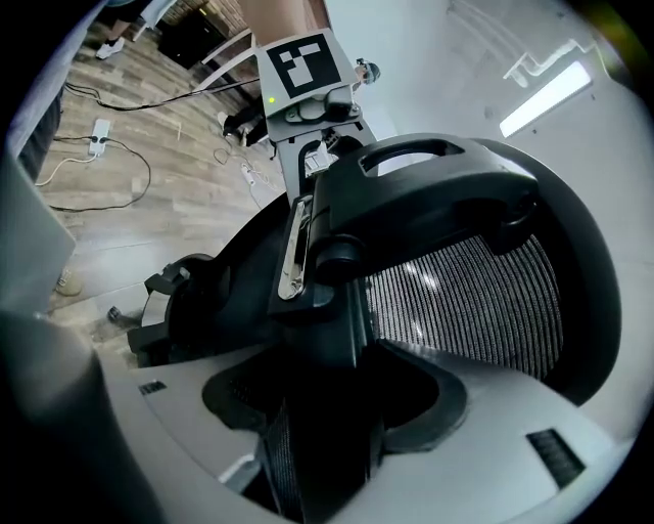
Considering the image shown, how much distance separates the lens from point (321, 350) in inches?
3.09

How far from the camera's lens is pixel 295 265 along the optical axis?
91 mm

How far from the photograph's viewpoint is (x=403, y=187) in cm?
6.3

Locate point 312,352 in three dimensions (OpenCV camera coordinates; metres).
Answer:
(-0.009, 0.050, 0.080)

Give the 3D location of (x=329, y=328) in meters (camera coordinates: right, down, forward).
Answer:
(0.001, 0.036, 0.082)

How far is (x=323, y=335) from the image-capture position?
0.082 m

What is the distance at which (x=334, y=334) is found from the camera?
8.0cm

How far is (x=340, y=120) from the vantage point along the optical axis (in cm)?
13.1

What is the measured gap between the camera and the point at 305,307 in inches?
2.95

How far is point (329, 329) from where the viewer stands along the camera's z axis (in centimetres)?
8.2

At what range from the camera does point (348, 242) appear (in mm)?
71
